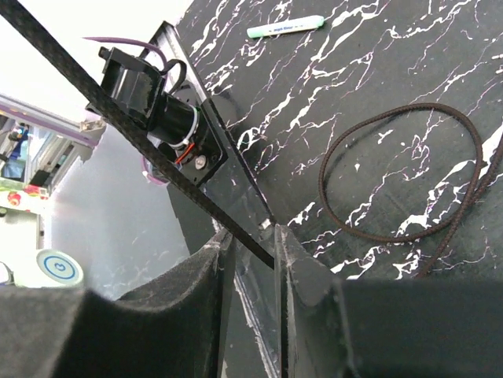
<question>Determine whether the gripper is lined up with the green marker at (x=310, y=23) to a tolerance of 5 cm.</question>
<answer>no</answer>
<question>How far in front of the end effector tip, along its axis, is the green marker at (x=310, y=23), in cm?</question>
<answer>31.8</answer>
